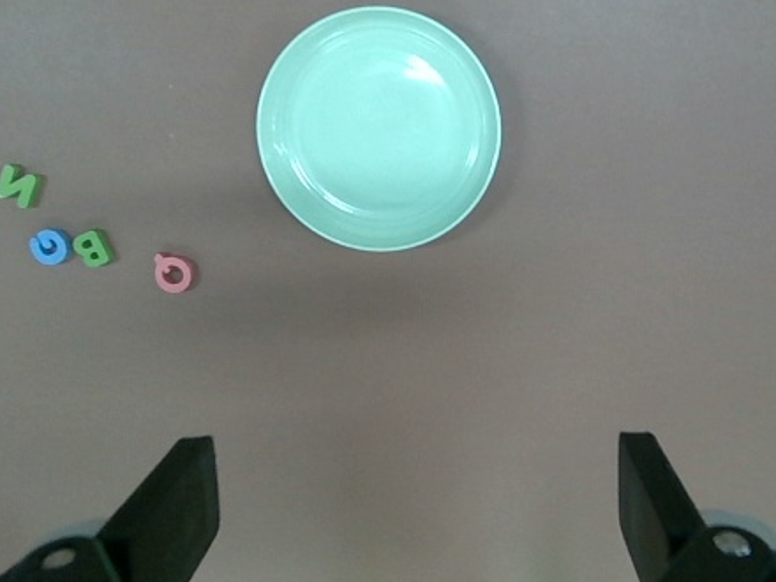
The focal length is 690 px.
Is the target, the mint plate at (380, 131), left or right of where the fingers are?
The answer is left.
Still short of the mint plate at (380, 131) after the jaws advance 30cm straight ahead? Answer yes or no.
yes
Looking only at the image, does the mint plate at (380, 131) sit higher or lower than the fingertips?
The mint plate at (380, 131) is higher in the image.
